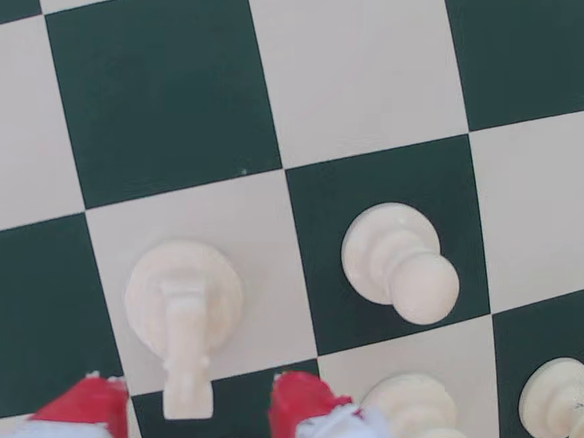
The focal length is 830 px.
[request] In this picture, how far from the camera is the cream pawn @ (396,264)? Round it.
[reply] Roughly 13 cm.
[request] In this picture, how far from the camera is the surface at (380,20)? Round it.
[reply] Roughly 15 cm.
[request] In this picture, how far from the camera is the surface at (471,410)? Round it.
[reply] Roughly 16 cm.
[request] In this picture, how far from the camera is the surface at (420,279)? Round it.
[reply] Roughly 13 cm.
